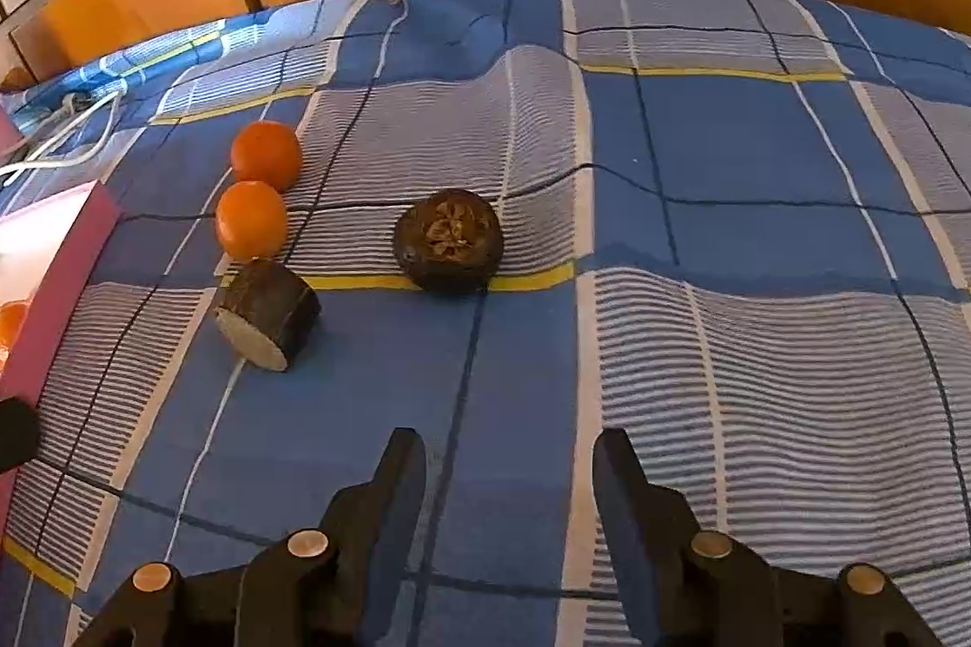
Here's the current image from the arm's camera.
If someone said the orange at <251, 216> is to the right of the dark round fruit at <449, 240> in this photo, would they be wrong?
Yes.
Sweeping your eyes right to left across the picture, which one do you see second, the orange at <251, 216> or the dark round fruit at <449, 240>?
The orange.
